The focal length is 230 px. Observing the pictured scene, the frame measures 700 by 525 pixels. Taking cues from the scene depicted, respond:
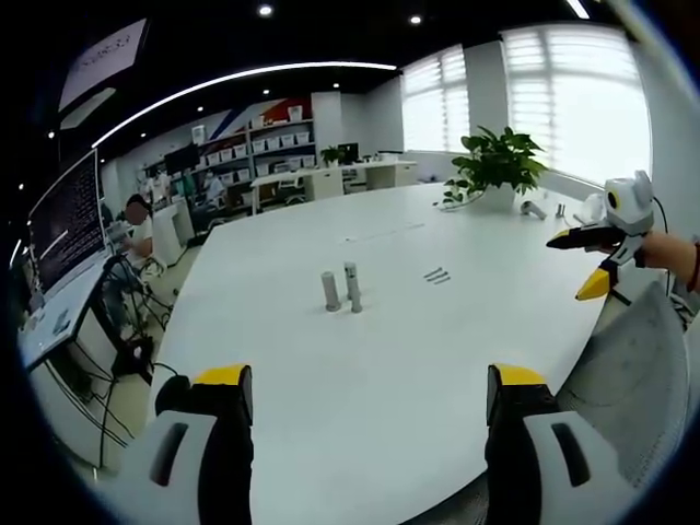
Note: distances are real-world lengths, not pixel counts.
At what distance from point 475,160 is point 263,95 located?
5.569 metres

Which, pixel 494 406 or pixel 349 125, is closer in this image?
pixel 494 406

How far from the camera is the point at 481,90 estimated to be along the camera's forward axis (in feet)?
6.689

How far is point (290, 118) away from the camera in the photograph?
426.9 cm

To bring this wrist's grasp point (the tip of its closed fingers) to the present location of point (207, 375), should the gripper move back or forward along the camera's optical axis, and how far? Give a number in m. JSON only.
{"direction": "back", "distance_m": 0.036}

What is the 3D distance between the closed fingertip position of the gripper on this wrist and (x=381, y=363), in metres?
0.177

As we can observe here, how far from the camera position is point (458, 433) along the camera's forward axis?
180 mm

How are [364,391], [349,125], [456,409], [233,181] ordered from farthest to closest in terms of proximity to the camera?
1. [349,125]
2. [233,181]
3. [364,391]
4. [456,409]

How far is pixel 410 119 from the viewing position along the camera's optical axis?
367.5cm

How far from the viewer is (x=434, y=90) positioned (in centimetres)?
285.2

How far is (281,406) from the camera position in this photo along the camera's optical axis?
22.4cm

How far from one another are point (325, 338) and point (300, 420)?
5.25 inches

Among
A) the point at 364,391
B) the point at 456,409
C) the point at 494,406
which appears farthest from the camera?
the point at 364,391

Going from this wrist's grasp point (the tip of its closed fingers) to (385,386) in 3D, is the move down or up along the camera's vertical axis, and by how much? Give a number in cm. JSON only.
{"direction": "down", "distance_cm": 8.3}

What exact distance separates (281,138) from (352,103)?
1994mm

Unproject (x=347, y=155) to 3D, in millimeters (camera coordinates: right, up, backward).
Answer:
(-286, 1826, -3502)

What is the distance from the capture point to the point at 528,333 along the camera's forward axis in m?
0.283

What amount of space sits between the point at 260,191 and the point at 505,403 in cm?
512.6

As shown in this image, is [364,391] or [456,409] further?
[364,391]

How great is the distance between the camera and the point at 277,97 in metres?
4.100

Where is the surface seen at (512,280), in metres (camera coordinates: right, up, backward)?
(0.305, -0.028, -0.408)

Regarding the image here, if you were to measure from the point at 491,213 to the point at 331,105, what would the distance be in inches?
209.35

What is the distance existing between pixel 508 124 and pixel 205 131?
580.3 centimetres

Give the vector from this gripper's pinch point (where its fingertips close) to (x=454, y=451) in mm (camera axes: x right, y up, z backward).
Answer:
(86, -125, -47)

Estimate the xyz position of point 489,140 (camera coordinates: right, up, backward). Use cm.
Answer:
(50.5, 51.0, -73.6)

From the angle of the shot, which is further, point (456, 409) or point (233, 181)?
point (233, 181)

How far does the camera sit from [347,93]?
454.4 centimetres
